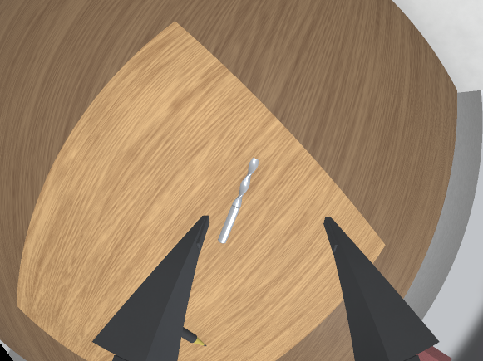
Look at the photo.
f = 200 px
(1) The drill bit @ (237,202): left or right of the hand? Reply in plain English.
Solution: The side of the gripper that the drill bit @ (237,202) is on is the left.
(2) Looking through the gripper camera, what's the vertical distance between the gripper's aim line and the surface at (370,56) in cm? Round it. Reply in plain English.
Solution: Viewed through the wrist-mounted camera, the surface at (370,56) is displaced vertically from the gripper's boresight by 13 centimeters up.
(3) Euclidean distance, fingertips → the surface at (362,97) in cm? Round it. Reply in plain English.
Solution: From the end effector fingertips to the surface at (362,97) it is 19 centimeters.
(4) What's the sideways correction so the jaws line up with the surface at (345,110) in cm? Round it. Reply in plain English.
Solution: The sideways correction needed to align the end effector with the surface at (345,110) is 9 centimeters right.
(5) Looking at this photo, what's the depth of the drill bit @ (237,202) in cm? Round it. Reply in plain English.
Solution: Measured from the camera, the drill bit @ (237,202) is 17 centimeters away.
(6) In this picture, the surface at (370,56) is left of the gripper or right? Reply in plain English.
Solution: From the hand's current position, the surface at (370,56) is to the right.
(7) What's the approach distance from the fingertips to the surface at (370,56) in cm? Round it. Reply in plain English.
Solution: The fingertips would draw even with the surface at (370,56) after a forward move of 16 centimeters.
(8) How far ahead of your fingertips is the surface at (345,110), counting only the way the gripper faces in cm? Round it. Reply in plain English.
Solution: Moving straight along its axis, the tool tip reaches the level of the surface at (345,110) after 12 centimeters.
